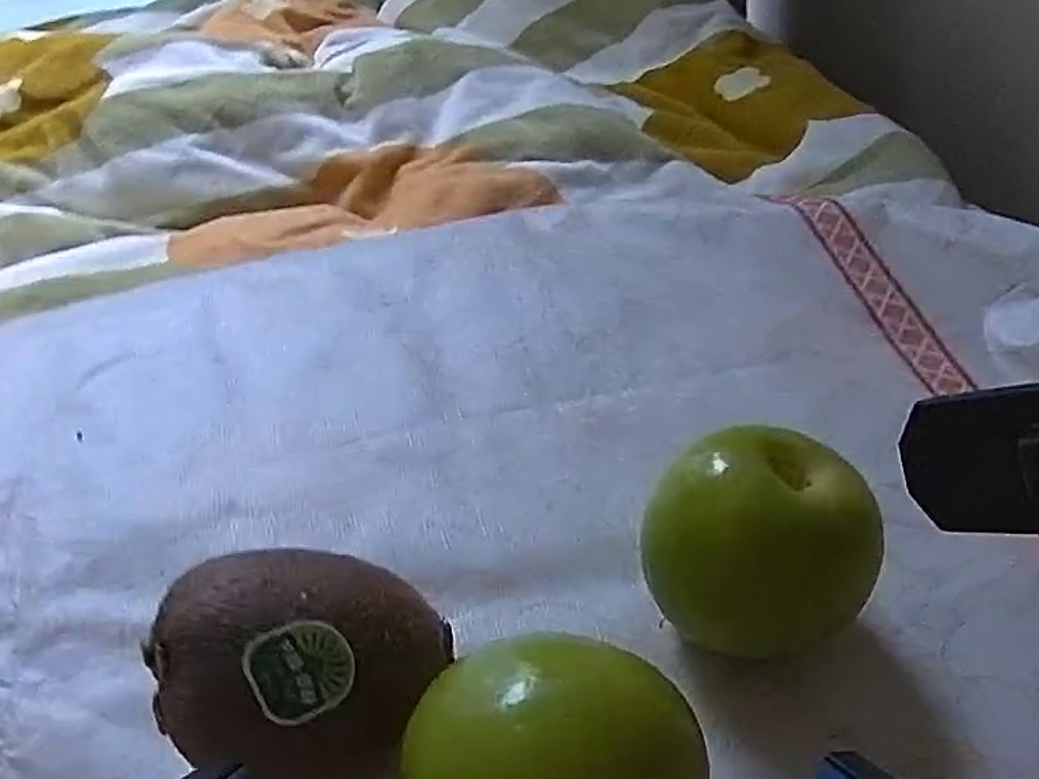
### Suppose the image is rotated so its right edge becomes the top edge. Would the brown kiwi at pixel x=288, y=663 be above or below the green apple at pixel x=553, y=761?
below

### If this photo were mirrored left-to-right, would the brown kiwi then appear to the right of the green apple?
yes

